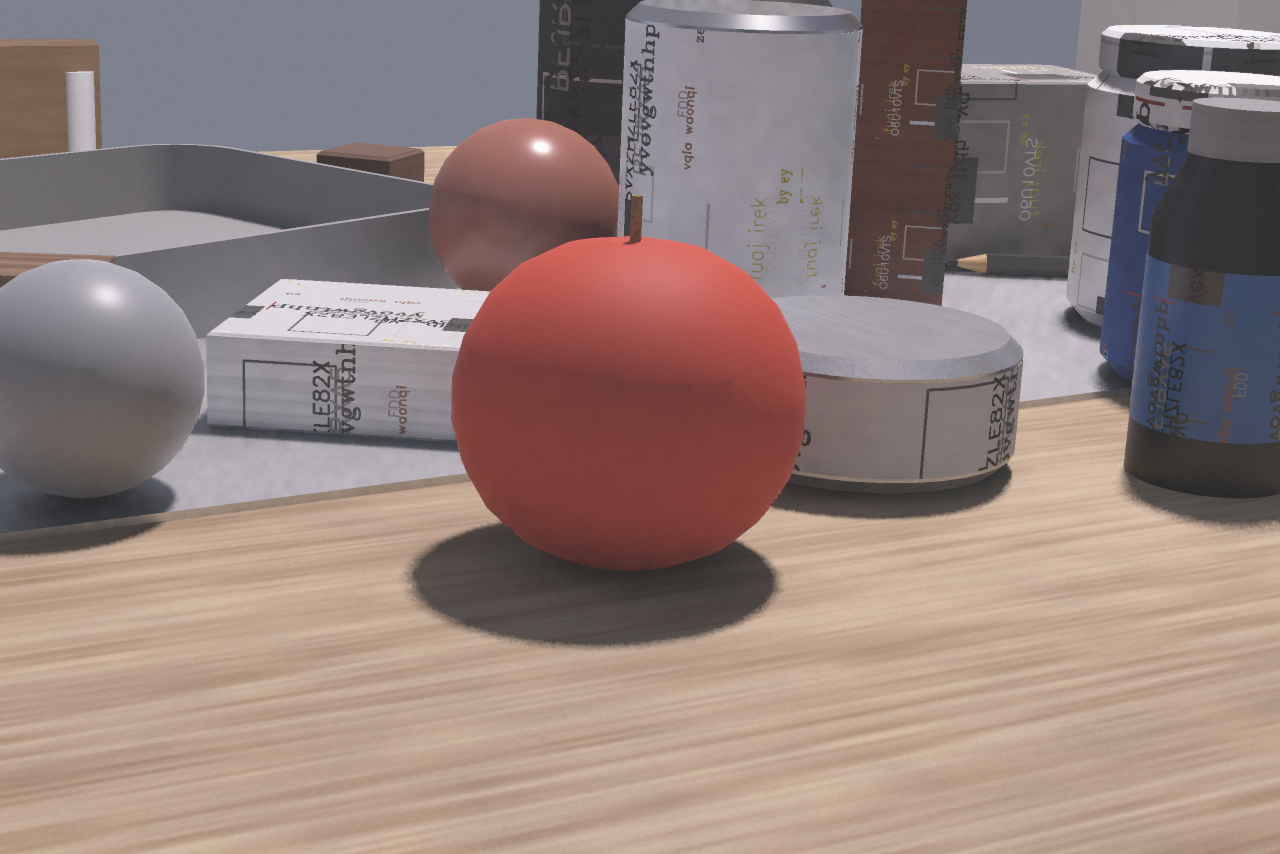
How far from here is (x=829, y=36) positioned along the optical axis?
0.606m

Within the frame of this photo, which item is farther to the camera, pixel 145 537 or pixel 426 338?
pixel 426 338

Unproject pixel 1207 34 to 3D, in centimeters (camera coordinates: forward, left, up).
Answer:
(69.9, -19.6, 13.6)

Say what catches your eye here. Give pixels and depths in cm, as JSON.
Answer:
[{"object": "can", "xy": [744, 134], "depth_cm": 60.5}, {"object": "box", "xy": [340, 360], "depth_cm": 54.0}]

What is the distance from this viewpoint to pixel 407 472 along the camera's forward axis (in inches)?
20.30

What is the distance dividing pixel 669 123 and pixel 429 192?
0.181 m

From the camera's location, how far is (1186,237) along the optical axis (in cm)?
52.0

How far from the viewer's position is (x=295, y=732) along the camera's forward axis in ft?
1.205

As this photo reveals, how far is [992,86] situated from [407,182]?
231mm

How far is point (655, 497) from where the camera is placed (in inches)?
16.69

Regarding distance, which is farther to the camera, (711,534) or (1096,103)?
(1096,103)

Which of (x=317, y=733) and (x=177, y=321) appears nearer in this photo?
(x=317, y=733)

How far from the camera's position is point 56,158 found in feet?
2.630

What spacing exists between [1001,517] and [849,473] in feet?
0.130

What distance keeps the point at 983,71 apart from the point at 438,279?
25.5cm

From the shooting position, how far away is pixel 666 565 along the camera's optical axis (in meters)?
0.448

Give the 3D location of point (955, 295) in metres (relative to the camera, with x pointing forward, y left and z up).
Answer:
(0.760, -0.119, 0.049)

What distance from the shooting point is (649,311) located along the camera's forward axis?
0.423 metres
